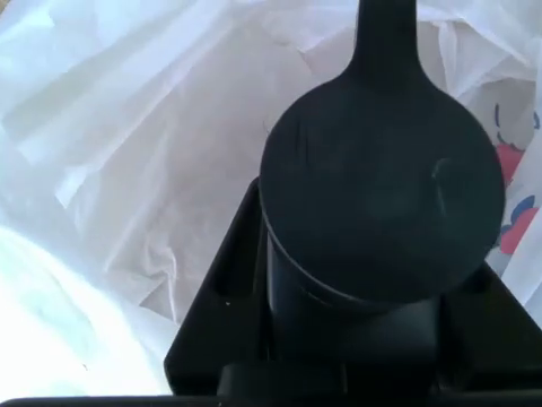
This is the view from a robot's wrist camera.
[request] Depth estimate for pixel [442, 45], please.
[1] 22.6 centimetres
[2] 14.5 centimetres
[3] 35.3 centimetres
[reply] 1
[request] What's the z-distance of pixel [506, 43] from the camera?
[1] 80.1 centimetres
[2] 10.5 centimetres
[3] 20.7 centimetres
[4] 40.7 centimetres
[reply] 3
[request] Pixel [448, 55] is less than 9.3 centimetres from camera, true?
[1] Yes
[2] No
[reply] 2
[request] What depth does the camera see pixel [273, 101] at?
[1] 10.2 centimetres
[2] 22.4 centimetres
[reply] 2
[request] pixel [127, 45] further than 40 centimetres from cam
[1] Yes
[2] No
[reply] 2
